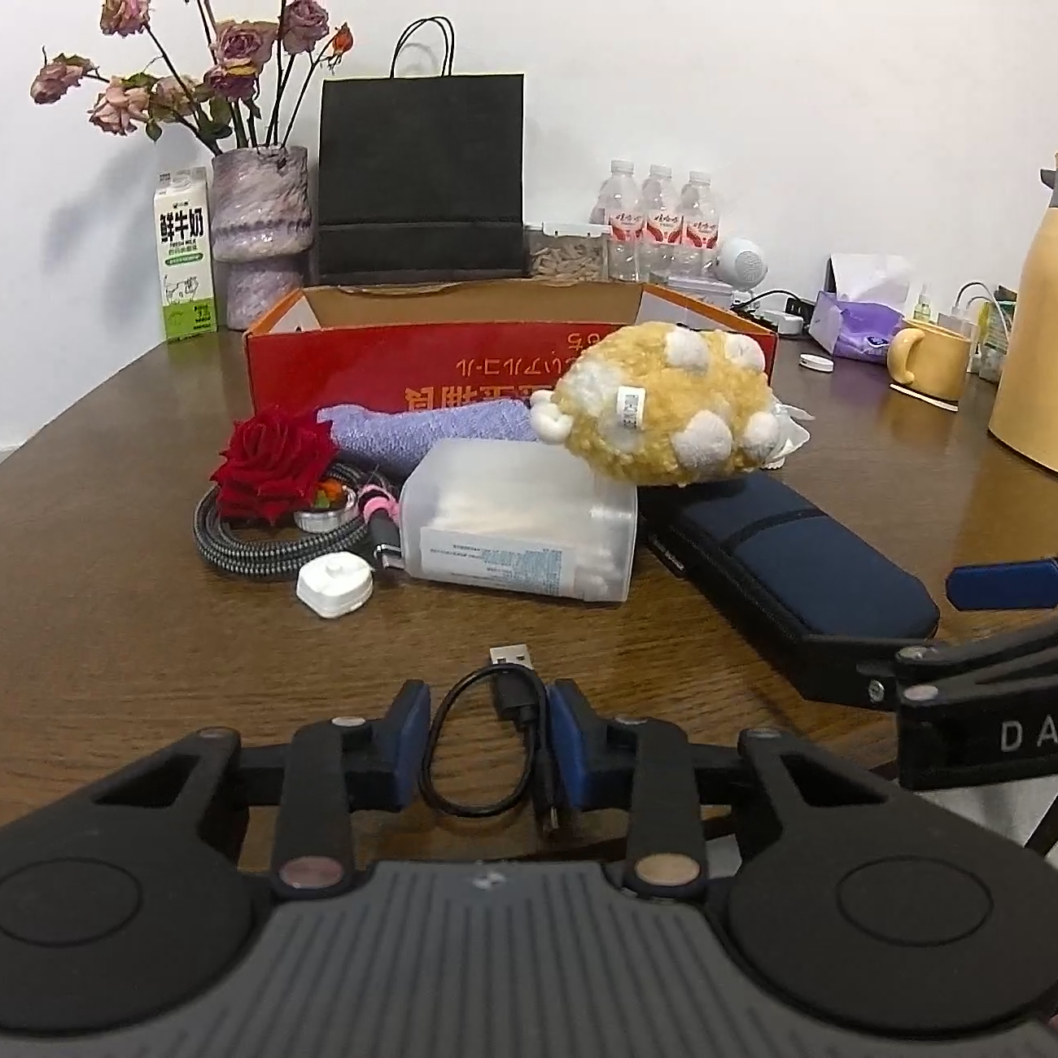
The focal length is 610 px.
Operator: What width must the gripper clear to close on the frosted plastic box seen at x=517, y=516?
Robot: Around 0.082 meters.
